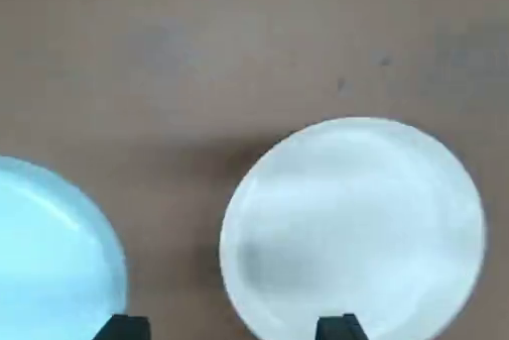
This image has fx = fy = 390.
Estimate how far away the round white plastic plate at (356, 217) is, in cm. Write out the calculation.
Actual size ≈ 18.9 cm
Edge pixels: (219, 244), (483, 236)
Size in pixels = sqrt((483 - 219)^2 + (244 - 236)^2) = 264 px
Distance = focal length * actual size / size in pixels = 390 * 18.9 / 264 = 27.9 cm
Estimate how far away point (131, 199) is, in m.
0.281
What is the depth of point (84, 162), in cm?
27.4
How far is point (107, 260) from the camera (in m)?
0.268
